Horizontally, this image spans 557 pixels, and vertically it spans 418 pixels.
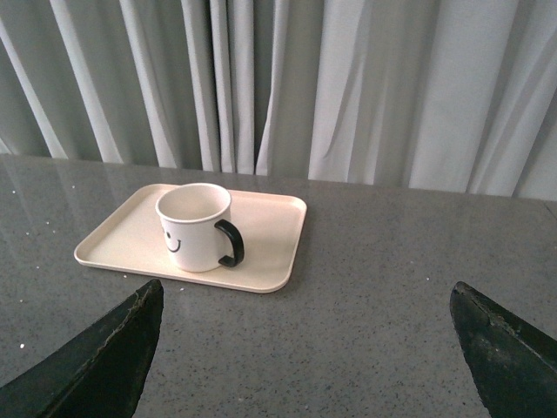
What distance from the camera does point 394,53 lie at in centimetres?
52.5

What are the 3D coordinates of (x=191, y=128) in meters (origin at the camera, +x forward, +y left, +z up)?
(0.706, 0.179, 0.173)

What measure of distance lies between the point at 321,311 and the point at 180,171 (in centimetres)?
46.0

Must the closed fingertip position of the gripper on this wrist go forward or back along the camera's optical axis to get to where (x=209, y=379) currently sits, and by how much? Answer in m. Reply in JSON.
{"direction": "forward", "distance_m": 0.229}

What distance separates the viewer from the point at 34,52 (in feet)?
2.190

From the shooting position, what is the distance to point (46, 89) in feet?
2.317

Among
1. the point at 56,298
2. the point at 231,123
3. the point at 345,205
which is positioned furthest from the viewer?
the point at 231,123

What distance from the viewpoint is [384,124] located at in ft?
1.938

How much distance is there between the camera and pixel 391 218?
569 mm

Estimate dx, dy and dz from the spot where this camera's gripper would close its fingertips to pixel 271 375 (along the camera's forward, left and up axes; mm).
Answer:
(232, 15, -134)

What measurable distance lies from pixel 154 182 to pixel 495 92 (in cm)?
60.7

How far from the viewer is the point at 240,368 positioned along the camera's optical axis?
0.339 meters

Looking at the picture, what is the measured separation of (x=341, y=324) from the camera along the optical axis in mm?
385

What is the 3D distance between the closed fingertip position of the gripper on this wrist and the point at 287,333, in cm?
29.4

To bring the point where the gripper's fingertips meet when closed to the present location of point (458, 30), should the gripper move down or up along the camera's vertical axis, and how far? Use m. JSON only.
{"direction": "up", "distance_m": 0.280}

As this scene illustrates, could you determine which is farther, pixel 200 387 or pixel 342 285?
pixel 342 285

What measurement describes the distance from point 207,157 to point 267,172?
0.416 feet

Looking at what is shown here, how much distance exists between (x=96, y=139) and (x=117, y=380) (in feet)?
2.660

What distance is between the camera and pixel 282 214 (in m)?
0.575

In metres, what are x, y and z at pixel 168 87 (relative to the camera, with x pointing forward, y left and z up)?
(0.661, 0.211, 0.241)

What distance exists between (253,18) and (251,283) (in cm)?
41.3

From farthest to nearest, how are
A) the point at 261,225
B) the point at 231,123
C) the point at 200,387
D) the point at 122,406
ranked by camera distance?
the point at 231,123 → the point at 261,225 → the point at 200,387 → the point at 122,406

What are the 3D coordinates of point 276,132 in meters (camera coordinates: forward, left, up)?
(0.648, 0.005, 0.150)

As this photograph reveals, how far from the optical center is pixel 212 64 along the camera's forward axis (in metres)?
0.610

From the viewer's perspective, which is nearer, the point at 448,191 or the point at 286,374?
the point at 286,374

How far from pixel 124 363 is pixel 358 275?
40.0 centimetres

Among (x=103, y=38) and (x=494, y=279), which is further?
(x=103, y=38)
